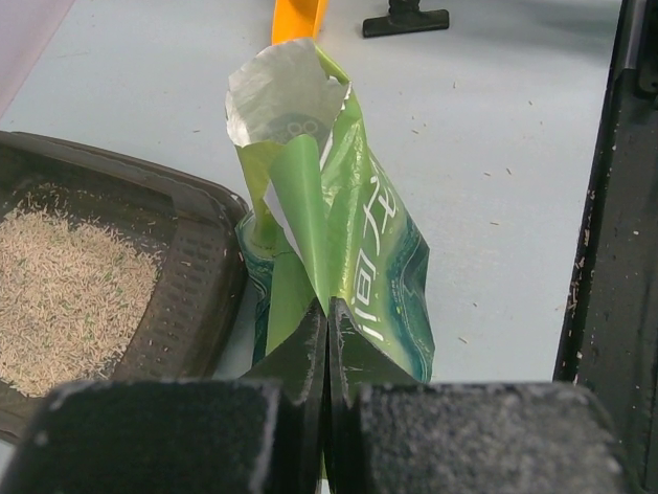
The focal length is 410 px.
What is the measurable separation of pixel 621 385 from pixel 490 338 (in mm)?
109

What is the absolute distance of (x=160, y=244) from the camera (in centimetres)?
43.8

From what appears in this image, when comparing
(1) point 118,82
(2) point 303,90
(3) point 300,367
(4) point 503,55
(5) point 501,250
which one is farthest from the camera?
(1) point 118,82

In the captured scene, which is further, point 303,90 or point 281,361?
point 303,90

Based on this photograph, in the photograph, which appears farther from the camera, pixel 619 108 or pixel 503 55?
pixel 503 55

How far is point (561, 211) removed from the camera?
1.292 ft

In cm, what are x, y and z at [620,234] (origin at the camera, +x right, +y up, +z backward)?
(27.3, 1.1, -37.6)

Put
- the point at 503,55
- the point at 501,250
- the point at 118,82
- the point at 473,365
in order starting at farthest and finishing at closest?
the point at 118,82, the point at 503,55, the point at 501,250, the point at 473,365

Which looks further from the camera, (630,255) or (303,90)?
(630,255)

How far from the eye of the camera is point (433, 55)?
47.3 centimetres

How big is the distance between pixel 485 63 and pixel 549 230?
0.680 ft

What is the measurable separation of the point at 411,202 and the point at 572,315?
180 millimetres

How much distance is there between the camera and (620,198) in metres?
0.387

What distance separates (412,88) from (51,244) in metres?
0.439

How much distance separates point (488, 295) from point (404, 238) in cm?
17.4

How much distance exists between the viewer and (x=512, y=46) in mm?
463

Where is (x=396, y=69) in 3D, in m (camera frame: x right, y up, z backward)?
(0.079, 0.205, -0.474)

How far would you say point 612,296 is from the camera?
1.180 ft

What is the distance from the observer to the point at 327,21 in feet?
1.678

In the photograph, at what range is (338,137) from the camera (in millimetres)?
203

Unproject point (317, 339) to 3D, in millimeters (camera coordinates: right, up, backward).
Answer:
(-3, -24, -105)

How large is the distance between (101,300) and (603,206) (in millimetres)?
508

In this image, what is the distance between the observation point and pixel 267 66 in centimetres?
23.9
